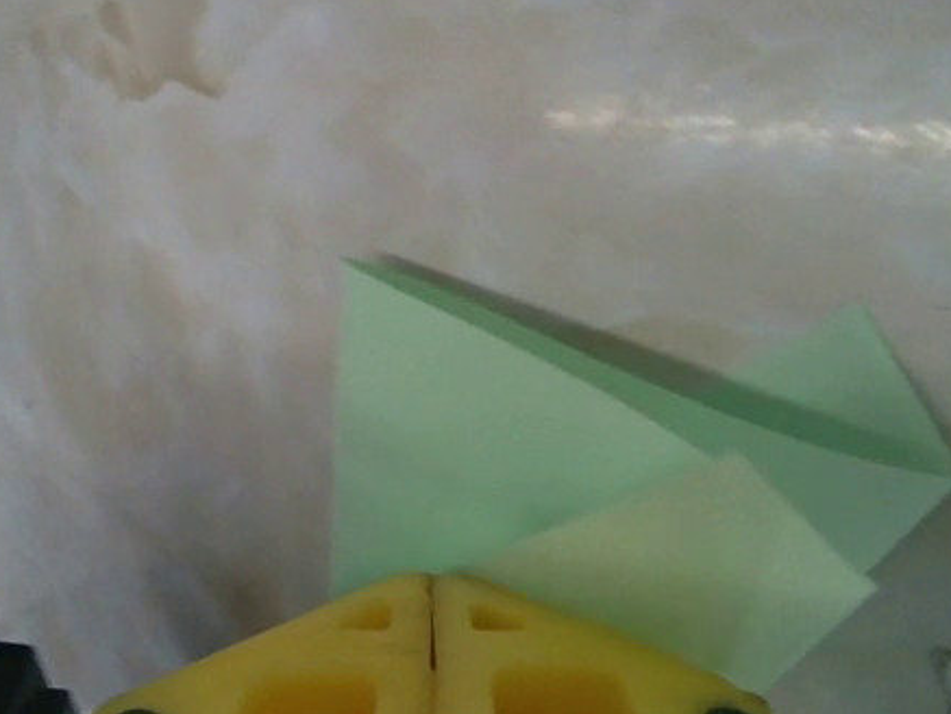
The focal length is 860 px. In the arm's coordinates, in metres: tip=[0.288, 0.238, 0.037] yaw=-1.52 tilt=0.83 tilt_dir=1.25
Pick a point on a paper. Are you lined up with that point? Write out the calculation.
Paper: at (488, 442)
Where the gripper would land if it went straight down: (545, 554)
Error right in the image: about -0.010 m
Error up in the image: about 0.012 m
Image right, in the arm's axes = (cos(yaw), sin(yaw)) = (cos(-1.52), sin(-1.52)) = (0.051, -0.999)
Image up, in the arm's axes = (-sin(yaw), cos(yaw)) = (0.999, 0.051)
Move = error right * image right + error up * image up = -0.010 * (0.051, -0.999) + 0.012 * (0.999, 0.051) = (0.011, 0.011) m
Target = tip + move = (0.288, 0.238) + (0.011, 0.011) = (0.299, 0.249) m
Distance to move = sqrt(0.011^2 + 0.011^2) = 0.016 m
Lined up (within 0.02 m)? 0.016 < 0.02, so yes
